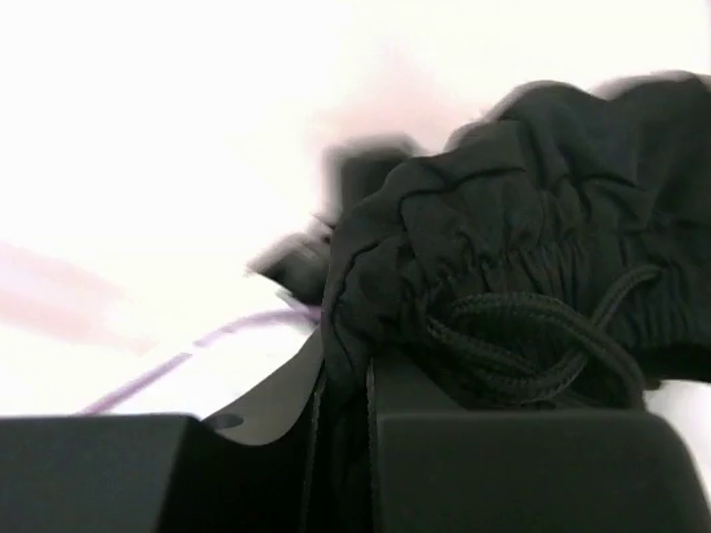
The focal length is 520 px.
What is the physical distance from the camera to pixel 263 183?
53.4 centimetres

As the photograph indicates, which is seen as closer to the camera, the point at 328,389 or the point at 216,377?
the point at 328,389

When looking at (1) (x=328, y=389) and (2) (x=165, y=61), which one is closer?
(1) (x=328, y=389)

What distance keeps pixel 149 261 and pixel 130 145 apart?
4.82 inches

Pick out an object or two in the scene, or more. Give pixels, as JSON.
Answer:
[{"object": "gathered waistband", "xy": [480, 248]}, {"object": "drawstring", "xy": [531, 328]}]

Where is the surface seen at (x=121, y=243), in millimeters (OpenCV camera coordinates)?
(-227, -23, 513)

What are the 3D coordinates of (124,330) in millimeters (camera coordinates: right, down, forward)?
(-248, 69, 568)

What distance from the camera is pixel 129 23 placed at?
0.422 meters

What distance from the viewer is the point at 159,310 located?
1.864ft

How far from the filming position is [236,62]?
0.466 meters

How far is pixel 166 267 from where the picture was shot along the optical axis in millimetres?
543

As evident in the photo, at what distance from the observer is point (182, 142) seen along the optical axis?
48.4 centimetres

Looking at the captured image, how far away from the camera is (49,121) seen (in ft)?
1.427

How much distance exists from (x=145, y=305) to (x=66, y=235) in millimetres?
108

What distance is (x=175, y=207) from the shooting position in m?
0.513

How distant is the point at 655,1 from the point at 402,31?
0.315 metres

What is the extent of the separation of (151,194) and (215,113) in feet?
0.323

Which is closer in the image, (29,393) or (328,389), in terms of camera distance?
(328,389)
